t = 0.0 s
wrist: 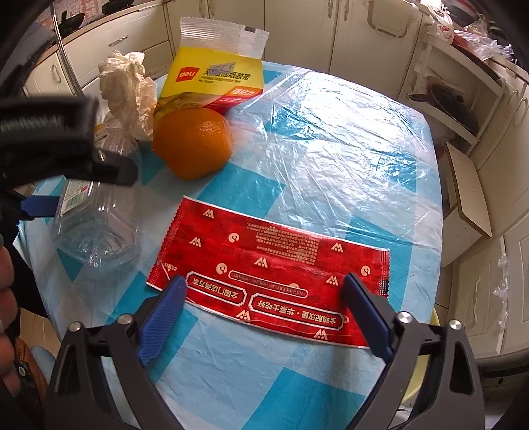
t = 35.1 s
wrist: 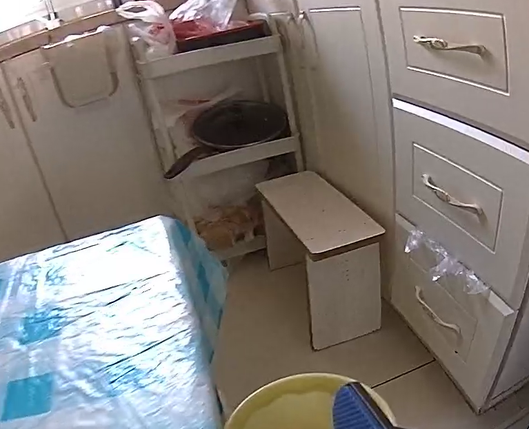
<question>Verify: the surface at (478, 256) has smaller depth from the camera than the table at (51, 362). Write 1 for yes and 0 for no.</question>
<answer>0</answer>
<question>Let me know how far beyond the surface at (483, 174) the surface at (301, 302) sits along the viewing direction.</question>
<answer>516 millimeters</answer>
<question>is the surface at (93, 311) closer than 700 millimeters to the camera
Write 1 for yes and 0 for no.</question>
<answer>1</answer>
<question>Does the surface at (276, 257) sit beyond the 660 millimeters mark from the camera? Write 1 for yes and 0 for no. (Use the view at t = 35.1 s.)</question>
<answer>1</answer>
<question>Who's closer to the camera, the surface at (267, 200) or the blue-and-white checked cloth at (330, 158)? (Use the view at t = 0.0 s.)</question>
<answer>the surface at (267, 200)</answer>
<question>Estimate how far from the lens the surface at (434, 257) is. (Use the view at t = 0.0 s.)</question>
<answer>121 millimeters</answer>
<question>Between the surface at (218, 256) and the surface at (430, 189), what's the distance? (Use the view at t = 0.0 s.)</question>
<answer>213 millimeters</answer>
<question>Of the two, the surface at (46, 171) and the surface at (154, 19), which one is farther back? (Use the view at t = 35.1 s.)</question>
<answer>the surface at (46, 171)</answer>
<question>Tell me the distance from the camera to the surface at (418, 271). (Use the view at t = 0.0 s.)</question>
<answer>117 millimeters</answer>
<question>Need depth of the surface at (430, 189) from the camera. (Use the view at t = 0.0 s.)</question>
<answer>158 millimeters</answer>
